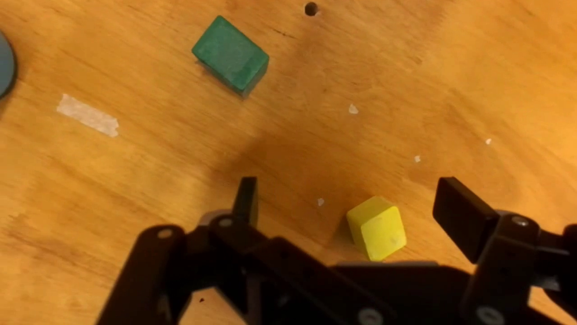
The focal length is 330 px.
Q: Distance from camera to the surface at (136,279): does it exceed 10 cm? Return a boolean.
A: false
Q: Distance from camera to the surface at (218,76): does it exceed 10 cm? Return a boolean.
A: true
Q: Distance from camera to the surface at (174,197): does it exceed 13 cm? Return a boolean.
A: true
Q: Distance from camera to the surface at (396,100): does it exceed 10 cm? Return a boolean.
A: true
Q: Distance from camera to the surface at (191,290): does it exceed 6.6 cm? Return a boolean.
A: true
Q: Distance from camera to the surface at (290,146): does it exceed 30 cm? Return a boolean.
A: false
